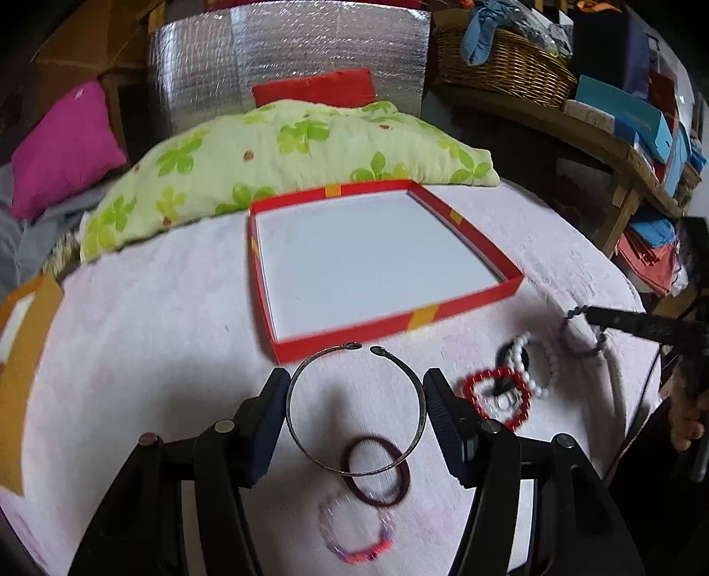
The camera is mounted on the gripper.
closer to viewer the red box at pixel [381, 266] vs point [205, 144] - the red box at pixel [381, 266]
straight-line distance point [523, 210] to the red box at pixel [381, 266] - 0.399 meters
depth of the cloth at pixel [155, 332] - 0.226 meters
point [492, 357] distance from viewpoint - 0.219 meters
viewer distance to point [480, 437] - 0.070 meters
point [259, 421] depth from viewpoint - 0.081 meters
